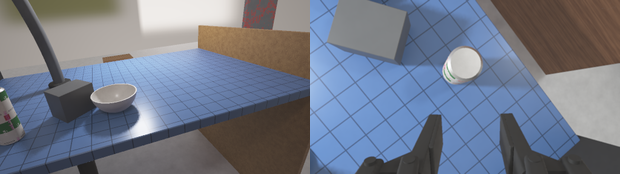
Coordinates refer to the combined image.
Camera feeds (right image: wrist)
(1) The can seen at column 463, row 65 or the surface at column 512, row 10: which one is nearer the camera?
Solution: Closer: the can seen at column 463, row 65
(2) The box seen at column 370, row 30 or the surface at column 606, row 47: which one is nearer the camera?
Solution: Closer: the box seen at column 370, row 30
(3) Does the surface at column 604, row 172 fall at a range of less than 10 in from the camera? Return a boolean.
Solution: False
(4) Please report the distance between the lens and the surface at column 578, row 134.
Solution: Its depth is about 130.1 cm.
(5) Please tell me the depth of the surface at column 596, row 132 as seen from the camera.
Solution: Looks like 131.6 cm.
